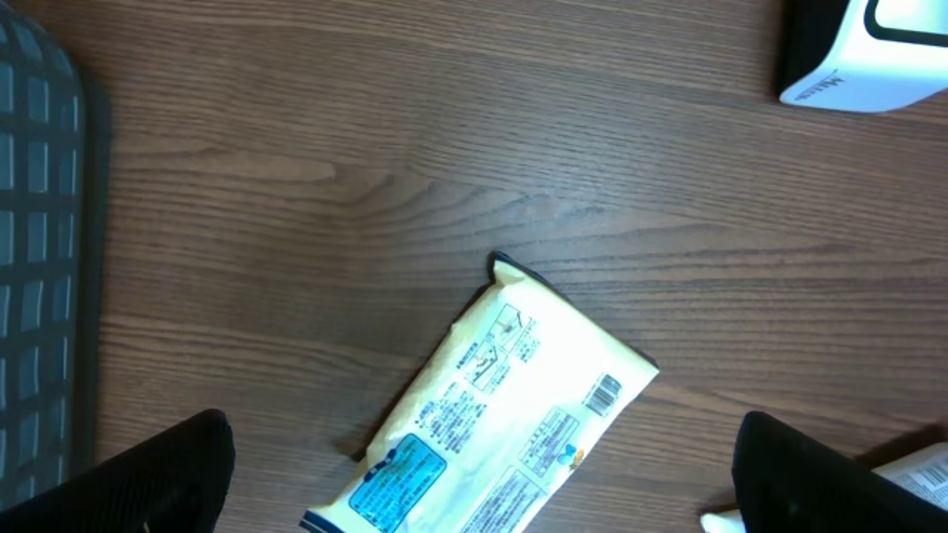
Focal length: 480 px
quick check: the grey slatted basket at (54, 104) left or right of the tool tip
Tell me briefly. From what I can see, left.
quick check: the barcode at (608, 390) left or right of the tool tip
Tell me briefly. From what I can see, right.
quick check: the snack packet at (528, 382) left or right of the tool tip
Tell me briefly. From what I can see, right.
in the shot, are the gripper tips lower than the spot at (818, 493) No.
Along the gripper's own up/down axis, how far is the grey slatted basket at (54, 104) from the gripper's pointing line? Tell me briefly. Approximately 39 mm up.
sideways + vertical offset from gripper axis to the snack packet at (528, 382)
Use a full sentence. It's 35 mm right and 136 mm down in the gripper's frame.
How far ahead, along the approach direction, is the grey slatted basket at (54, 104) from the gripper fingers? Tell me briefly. It's 196 mm.
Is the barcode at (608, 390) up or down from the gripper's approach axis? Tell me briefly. Move down.
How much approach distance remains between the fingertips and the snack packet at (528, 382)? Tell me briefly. 182 mm ahead.
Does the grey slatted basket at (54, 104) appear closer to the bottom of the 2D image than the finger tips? No.
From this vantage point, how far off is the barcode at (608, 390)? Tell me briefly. 310 mm.
